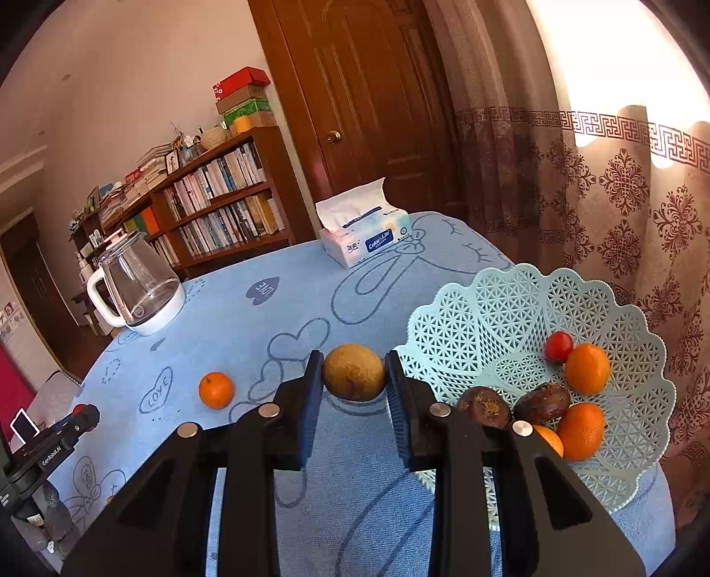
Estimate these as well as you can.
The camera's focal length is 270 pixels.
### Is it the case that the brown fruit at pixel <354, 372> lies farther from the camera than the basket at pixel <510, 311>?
Nope

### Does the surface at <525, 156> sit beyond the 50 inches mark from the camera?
Nope

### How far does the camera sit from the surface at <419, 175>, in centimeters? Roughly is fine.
Approximately 121 centimeters

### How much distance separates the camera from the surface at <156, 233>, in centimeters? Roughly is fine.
Approximately 145 centimeters

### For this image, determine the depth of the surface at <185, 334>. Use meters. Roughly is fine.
Approximately 0.38 meters

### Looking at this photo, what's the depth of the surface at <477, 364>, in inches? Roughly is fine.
Approximately 8 inches

